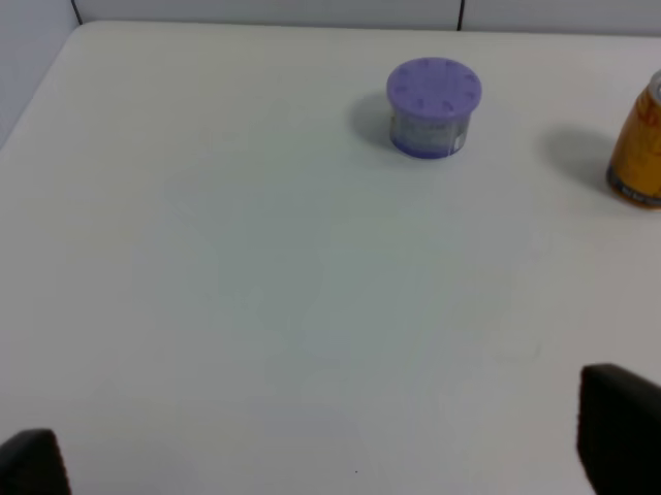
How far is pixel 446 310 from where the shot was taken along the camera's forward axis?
17.51 inches

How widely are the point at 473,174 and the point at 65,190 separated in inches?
13.42

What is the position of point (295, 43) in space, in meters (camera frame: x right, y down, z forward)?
(-0.035, -0.212, 0.669)

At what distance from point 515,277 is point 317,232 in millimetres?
153

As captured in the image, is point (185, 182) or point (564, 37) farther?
point (564, 37)

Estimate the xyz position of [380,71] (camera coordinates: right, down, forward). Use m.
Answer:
(0.052, -0.174, 0.636)

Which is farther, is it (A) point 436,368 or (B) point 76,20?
(B) point 76,20

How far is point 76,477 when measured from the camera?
36.5 centimetres

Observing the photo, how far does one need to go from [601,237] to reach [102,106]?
45.4 centimetres

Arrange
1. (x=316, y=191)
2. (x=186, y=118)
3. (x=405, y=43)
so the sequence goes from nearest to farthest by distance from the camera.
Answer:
(x=316, y=191)
(x=186, y=118)
(x=405, y=43)

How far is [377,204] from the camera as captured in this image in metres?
0.514

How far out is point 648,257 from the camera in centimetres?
47.8

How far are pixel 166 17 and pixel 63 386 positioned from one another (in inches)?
17.57

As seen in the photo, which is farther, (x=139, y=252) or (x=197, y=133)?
(x=197, y=133)

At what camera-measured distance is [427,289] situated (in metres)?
0.457

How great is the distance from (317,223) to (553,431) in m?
0.226

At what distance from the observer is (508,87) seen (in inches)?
24.43

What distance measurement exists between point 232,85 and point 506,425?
408 mm

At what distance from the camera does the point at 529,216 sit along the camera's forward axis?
0.506 m

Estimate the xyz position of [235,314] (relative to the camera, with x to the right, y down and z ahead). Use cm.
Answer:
(-6.5, 5.0, 44.1)

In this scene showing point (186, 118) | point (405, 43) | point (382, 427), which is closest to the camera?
point (382, 427)

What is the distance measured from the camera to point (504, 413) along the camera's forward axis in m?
0.395

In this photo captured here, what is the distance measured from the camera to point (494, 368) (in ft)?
1.361
